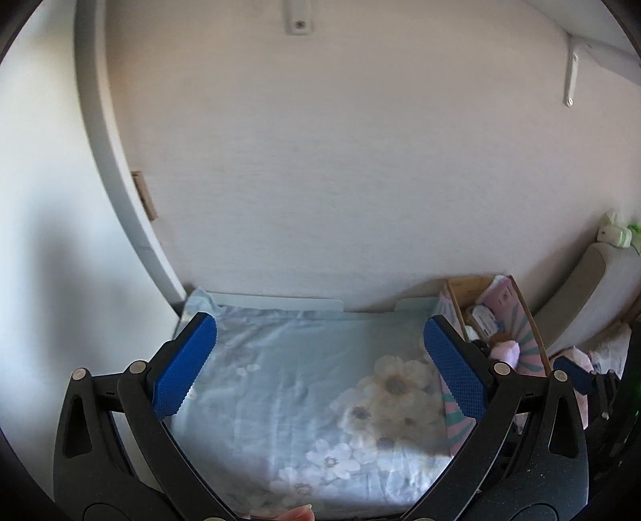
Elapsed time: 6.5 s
Input: Distance between the cloth near (289, 385) and the box near (521, 317) please
Answer in a sentence.
Output: A straight line from the cloth near (289, 385) to the box near (521, 317) would be 400 millimeters long.
Input: Estimate the camera's range to the box near (521, 317). Answer in a sentence.
Output: In this image, the depth of the box near (521, 317) is roughly 318 millimeters.
Input: Find the distance between the cloth near (289, 385) and the camera. Answer in a sentence.
Output: The estimated depth of the cloth near (289, 385) from the camera is 308 millimeters.
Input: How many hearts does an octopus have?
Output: Three
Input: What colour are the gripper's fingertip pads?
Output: Blue
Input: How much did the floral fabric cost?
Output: Can't tell from the photo
Input: Please compare the spot at (408, 139) and the spot at (370, 319) and say which is nearer to the camera. Answer in a sentence.
Output: Depth-wise, of the spot at (408, 139) and the spot at (370, 319), the nearer is the spot at (408, 139).
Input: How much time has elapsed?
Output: 6.5 s
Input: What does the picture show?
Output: A black gripper with padded fingertips is held above a pale floral fabric by a plain wall, with an open box of items to the right.
